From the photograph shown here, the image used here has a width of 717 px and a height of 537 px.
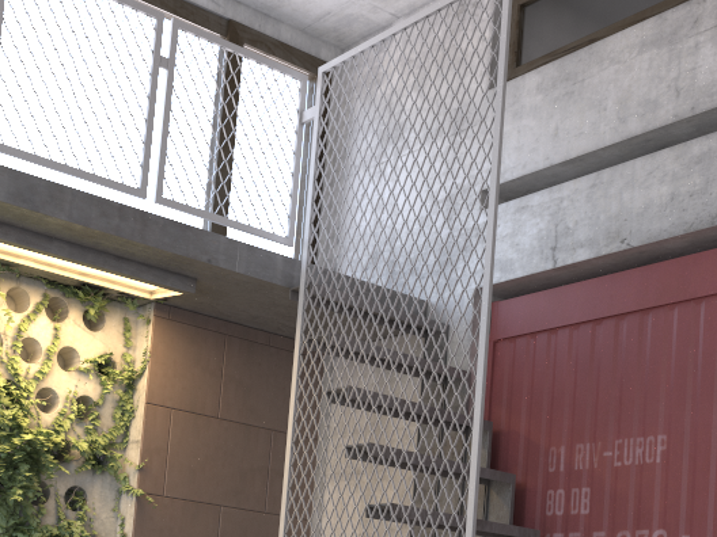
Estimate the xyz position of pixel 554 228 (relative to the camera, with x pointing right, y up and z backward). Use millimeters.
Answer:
(994, 187, -6338)

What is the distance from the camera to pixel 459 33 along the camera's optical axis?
24.2 feet

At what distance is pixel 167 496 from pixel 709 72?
3.45 m

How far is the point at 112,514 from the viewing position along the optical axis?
6.46 meters

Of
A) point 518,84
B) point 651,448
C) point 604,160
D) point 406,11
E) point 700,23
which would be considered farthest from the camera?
point 406,11

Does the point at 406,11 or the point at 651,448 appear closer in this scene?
the point at 651,448

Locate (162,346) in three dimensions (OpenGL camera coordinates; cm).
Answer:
(-110, -43, -669)

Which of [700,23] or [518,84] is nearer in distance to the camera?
[700,23]

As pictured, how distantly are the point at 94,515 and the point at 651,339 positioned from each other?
3063 mm

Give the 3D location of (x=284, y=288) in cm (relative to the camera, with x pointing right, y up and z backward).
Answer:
(-39, -10, -633)

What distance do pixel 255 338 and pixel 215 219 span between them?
3.99 feet

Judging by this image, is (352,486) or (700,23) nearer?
(700,23)

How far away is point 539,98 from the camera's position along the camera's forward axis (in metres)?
6.69

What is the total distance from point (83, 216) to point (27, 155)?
1.19ft

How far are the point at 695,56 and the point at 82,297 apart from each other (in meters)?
3.28

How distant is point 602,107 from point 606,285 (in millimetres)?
891

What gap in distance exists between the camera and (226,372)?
693 cm

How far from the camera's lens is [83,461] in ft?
21.1

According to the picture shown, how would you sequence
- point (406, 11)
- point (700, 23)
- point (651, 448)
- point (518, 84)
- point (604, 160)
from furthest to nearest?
point (406, 11) > point (518, 84) > point (604, 160) > point (700, 23) > point (651, 448)

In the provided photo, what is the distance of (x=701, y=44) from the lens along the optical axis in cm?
595

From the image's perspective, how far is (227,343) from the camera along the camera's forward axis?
698 centimetres

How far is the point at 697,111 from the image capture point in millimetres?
5844

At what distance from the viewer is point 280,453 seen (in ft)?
23.2
